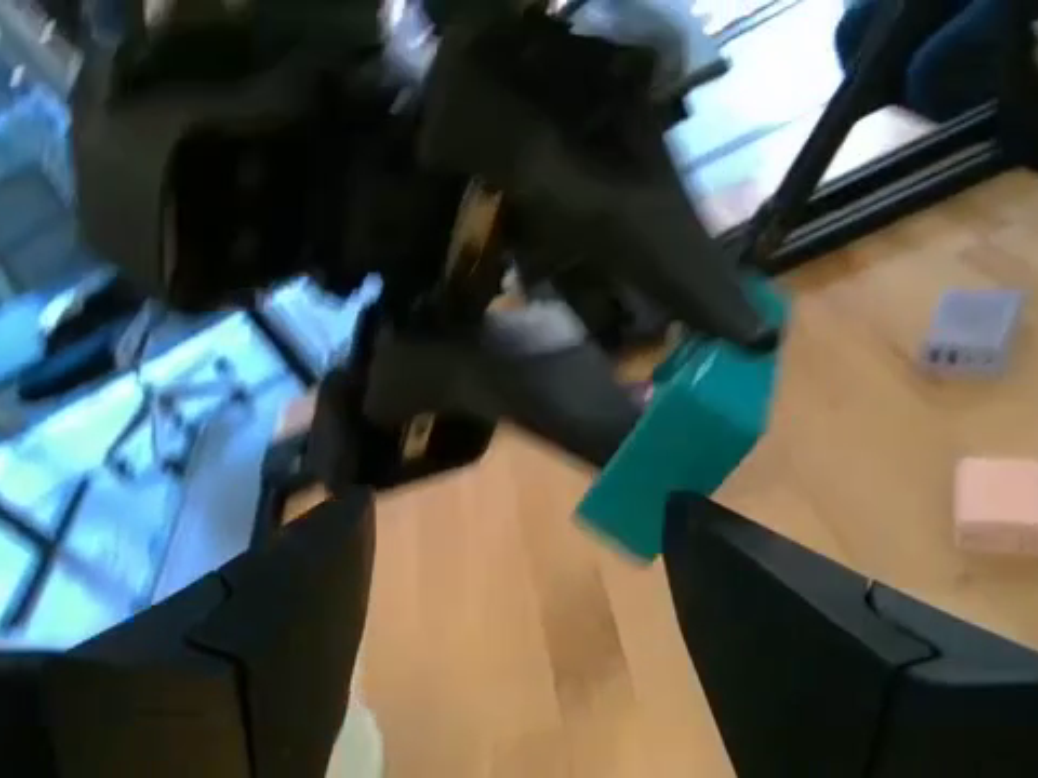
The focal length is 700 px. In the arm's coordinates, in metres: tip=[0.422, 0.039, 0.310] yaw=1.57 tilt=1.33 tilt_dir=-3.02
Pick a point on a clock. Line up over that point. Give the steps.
Clock: pixel (684, 441)
Where the gripper would land: below the picture
Offset right in the picture: about 0.027 m
Offset up in the picture: about 0.006 m
Picture right, in the arm's axes = (cos(yaw), sin(yaw)) = (cos(1.57), sin(1.57)) = (0.001, 1.000)
Picture up, in the arm's axes = (-sin(yaw), cos(yaw)) = (-1.000, 0.001)
Move = offset right * picture right + offset up * picture up = 0.027 * (0.001, 1.000) + 0.006 * (-1.000, 0.001) = (-0.006, 0.027) m
Goal = tip + move = (0.422, 0.039) + (-0.006, 0.027) = (0.416, 0.066) m
Distance to move = sqrt((-0.006)^2 + 0.027^2) = 0.028 m
Lined up before moving (within 0.02 m)? 0.028 >= 0.02, so no
